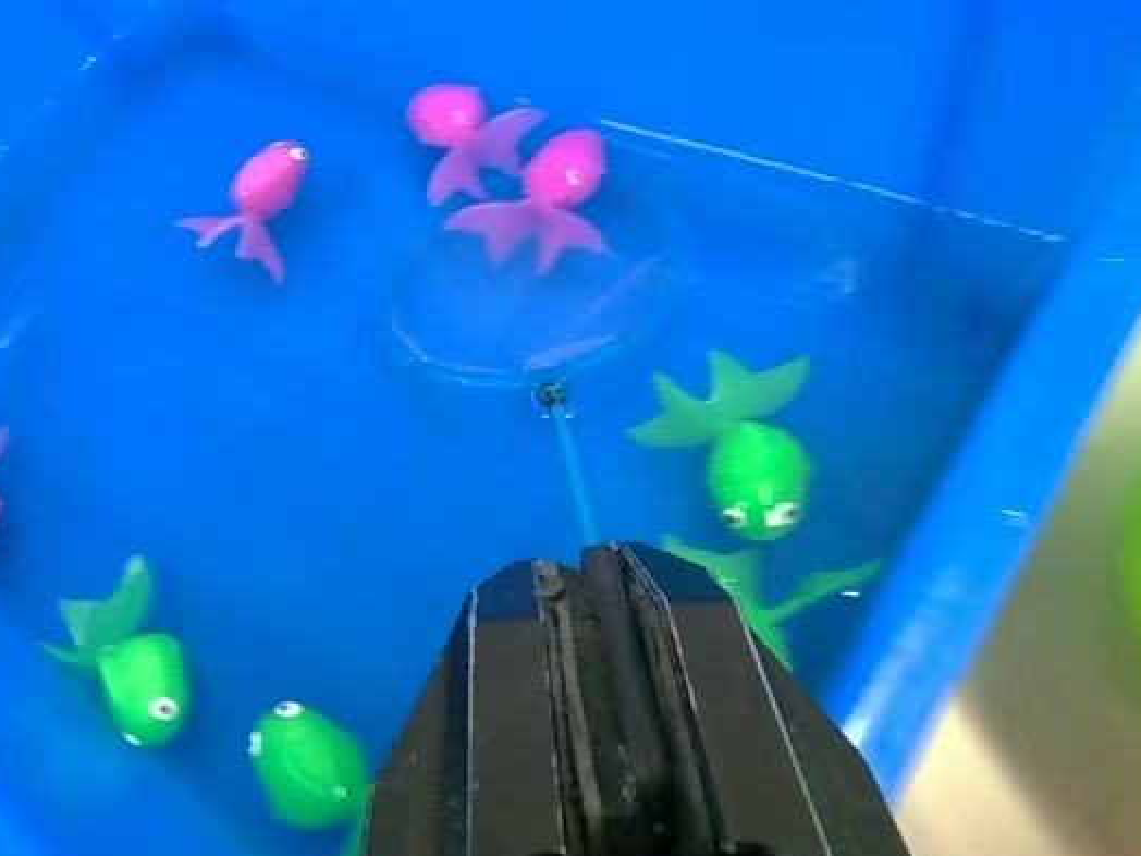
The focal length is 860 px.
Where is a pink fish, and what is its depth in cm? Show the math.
Location: (447, 114)
Edge pixels: (472, 88), (483, 196)
Span in pixels = sqrt((483 - 472)^2 + (196 - 88)^2) = 109 px
True span ≈ 2.6 cm
Depth = focal length * true span / span in pixels = 860 * 2.6 / 109 = 20.5 cm
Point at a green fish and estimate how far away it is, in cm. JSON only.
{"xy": [142, 669], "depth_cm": 16.0}
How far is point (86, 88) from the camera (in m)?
0.25
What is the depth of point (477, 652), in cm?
6.9
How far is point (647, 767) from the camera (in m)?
0.06
